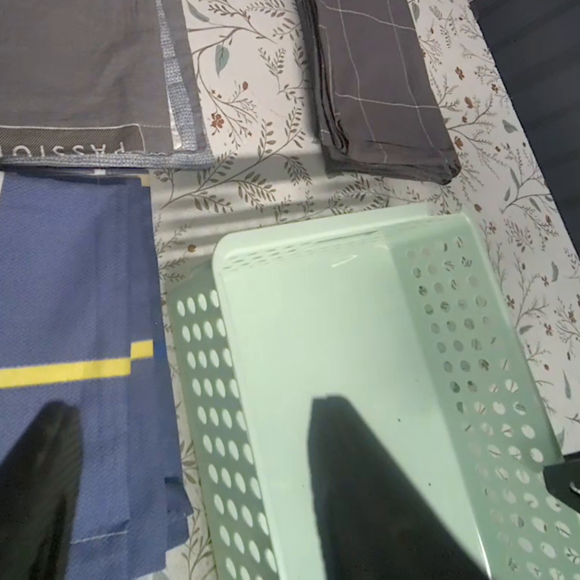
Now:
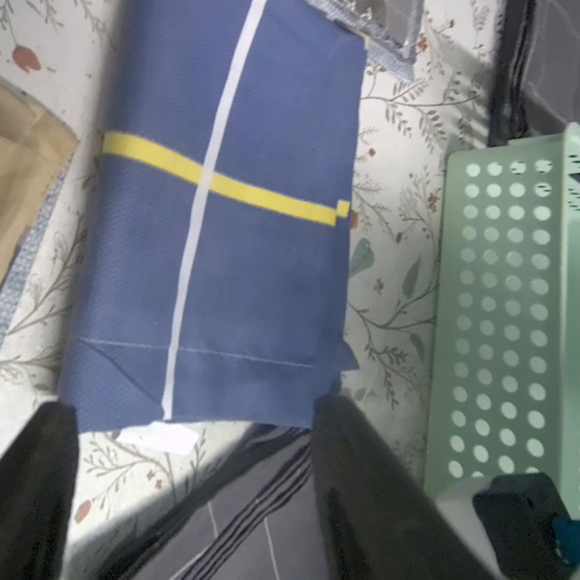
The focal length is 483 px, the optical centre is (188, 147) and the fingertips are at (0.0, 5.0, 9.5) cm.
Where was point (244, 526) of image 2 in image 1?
out of view
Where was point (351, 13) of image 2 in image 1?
[101, 158]
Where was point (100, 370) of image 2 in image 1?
out of view
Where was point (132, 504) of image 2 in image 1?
out of view
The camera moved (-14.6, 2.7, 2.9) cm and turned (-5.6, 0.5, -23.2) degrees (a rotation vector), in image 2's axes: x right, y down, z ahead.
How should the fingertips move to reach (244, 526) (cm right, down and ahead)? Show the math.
Match in image 1: out of view, so can't triangulate
Estimated depth ≈ 24.4 cm
Right of the camera ≈ 2.8 cm
Down from the camera ≈ 18.0 cm
From the fingertips = (right, down, depth) - fingertips = (2.8, 18.0, 24.4) - (0.0, 5.0, 9.5) = (2.8, 13.0, 14.9) cm
Would closing now pinch that exact spot? no
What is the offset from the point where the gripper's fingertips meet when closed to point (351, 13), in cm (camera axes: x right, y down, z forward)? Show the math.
Match in image 1: (101, 158)
Lens distortion: small
With the camera's turn undone = (101, 158) rotated by (5.6, -0.5, 23.2) degrees = (108, 76)
Disparity in x = 108 - 351 = -243 px
Pixels from centre = 108 - 188 = -80 px
Depth = (focal length * move right - pixels from centre * move ahead) / disparity = (483 * (-14.6) - (-80) * 2.9) / (-243) = (-7051.8 - (-232)) / (-243) = -6819.8 / (-243) = 28.1 cm
Right of the camera ≈ 9.5 cm
Down from the camera ≈ -7.3 cm
From the fingertips = (right, down, depth) - fingertips = (9.5, -7.3, 28.1) - (0.0, 5.0, 9.5) = (9.5, -12.3, 18.6) cm
Would closing now pinch that exact spot? no
